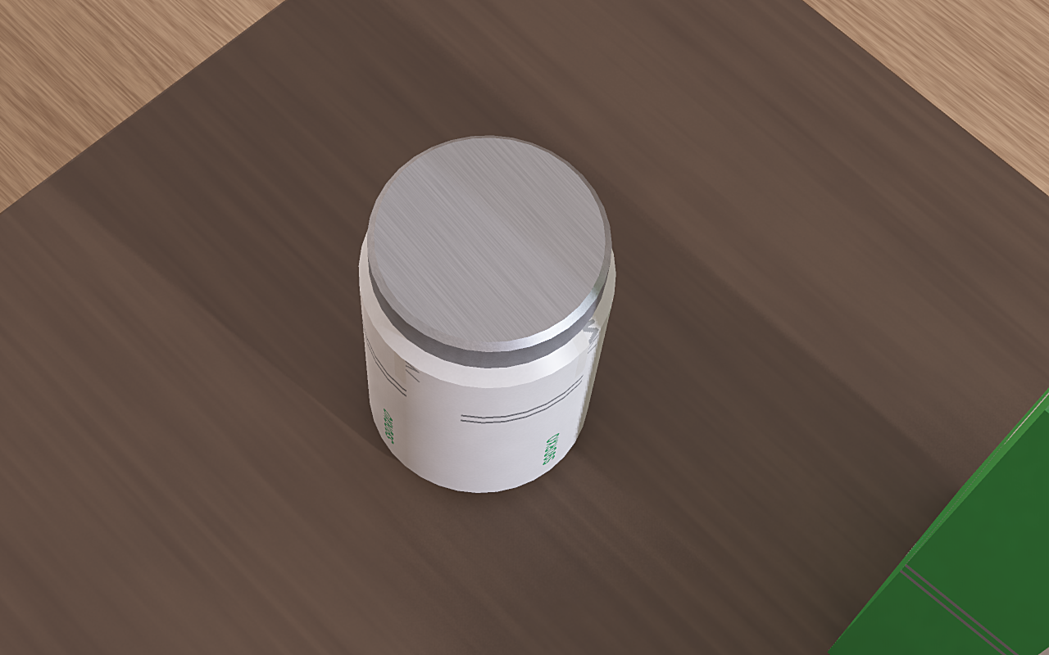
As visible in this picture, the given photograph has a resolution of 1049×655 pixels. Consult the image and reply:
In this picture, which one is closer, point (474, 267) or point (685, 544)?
point (474, 267)

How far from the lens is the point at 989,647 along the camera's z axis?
0.437 meters

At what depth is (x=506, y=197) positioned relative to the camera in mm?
459

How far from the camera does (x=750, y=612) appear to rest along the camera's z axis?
52.9 cm

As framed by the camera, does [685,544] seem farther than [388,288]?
Yes

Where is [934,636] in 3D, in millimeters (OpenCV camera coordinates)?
(114, 86, 457)

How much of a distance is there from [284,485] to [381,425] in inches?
1.55

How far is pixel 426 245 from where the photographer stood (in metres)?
0.451

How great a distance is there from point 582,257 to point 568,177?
26 mm

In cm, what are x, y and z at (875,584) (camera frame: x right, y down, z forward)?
(11.4, 8.4, 53.5)

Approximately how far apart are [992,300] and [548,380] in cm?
20.0

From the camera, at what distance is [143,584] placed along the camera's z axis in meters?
0.523

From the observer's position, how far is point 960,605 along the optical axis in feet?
1.415

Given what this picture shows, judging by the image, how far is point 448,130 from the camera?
0.600 m

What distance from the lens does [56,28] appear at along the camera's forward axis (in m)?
1.644

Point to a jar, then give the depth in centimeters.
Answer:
(484, 310), 44.4 centimeters

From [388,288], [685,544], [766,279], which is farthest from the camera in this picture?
[766,279]

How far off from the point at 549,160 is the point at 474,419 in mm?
78
